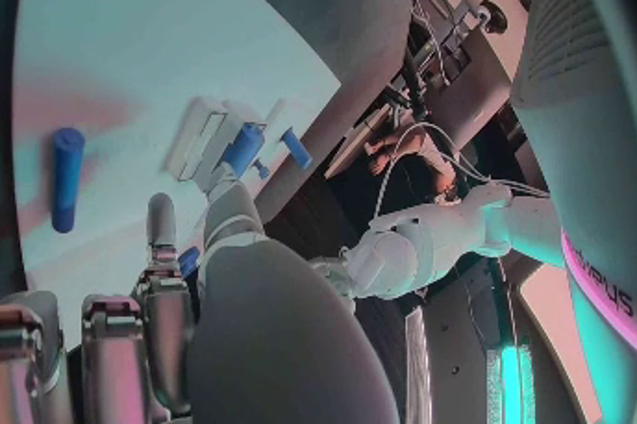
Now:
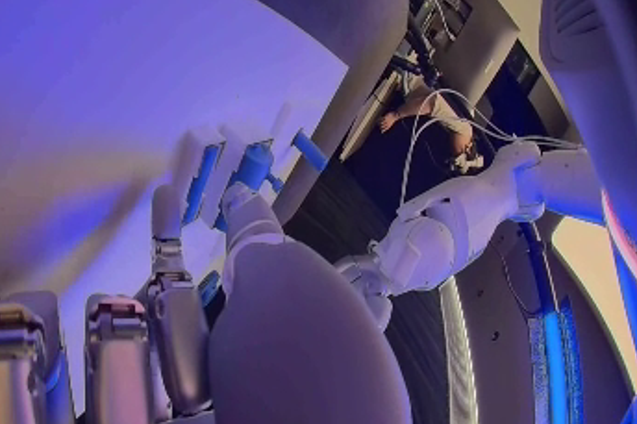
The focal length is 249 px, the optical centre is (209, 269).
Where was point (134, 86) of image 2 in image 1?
[167, 45]
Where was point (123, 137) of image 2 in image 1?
[149, 84]
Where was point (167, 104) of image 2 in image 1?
[187, 69]
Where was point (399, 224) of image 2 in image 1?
[369, 235]
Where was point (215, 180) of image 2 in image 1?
[213, 147]
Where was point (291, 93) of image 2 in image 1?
[286, 92]
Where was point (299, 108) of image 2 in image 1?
[292, 107]
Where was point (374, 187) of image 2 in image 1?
[354, 210]
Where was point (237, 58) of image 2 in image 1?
[247, 48]
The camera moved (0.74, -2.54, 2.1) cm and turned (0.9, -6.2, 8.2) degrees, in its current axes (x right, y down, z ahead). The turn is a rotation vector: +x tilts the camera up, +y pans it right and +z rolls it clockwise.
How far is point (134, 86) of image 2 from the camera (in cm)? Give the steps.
Same point in image 1: (167, 45)
Lens distortion: too large to triangulate
Depth by eye ≈ 8.3 cm
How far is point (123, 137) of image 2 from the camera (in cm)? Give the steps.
Same point in image 1: (149, 84)
Lens distortion: too large to triangulate
Depth by eye ≈ 9.5 cm
